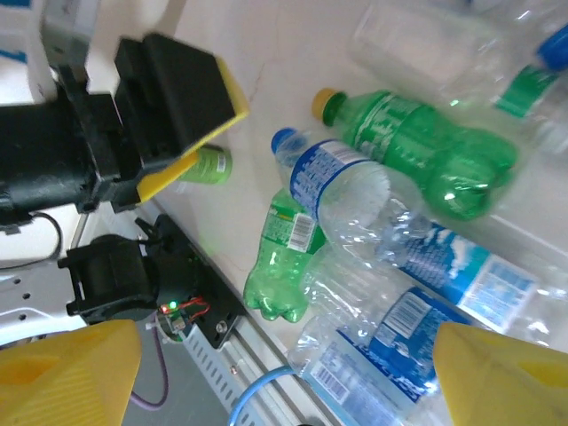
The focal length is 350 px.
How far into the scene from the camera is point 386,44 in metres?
0.246

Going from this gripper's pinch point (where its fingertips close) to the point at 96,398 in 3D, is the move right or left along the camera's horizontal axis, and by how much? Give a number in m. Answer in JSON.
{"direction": "left", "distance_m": 0.042}

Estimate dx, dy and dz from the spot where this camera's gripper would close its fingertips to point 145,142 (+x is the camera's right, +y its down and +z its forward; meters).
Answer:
(-0.064, -0.066, 0.065)

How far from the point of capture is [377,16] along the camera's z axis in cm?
24.8

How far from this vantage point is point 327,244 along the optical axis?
28.7 centimetres

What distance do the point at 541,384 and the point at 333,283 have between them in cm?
21.0

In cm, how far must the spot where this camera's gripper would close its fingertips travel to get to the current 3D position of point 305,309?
23.0

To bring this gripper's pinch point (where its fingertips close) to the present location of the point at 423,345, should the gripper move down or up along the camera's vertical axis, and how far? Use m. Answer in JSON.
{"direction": "down", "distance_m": 0.052}

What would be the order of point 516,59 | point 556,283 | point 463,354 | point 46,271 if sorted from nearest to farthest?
point 463,354, point 556,283, point 516,59, point 46,271

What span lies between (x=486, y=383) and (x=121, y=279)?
0.337 metres

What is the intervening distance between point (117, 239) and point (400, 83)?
0.306 metres

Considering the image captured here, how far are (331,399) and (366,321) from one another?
71 millimetres

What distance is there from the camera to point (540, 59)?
0.221 meters

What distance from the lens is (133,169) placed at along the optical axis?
0.171m

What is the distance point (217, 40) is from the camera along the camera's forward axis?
0.443 meters

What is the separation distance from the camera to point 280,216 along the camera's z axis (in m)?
0.302

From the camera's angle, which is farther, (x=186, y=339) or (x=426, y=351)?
(x=186, y=339)

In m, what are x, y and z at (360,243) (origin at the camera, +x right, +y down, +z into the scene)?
(0.045, 0.018, 0.202)

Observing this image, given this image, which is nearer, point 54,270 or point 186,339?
point 54,270

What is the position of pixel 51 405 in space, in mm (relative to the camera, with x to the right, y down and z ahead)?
(-41, 34, 61)

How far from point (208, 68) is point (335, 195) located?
0.101m

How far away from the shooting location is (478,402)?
0.075 meters

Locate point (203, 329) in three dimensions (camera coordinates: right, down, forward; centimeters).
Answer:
(-9.8, 14.5, 43.3)

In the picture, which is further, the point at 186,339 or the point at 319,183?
the point at 186,339

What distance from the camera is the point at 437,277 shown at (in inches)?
8.92

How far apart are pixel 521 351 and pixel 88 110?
7.27 inches

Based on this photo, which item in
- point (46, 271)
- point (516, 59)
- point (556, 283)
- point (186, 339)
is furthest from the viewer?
point (186, 339)
